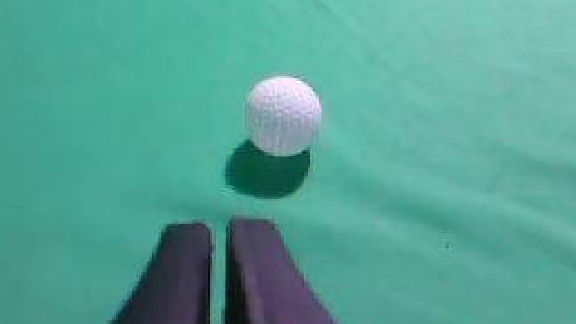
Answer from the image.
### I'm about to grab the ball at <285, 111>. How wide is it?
3.5 centimeters

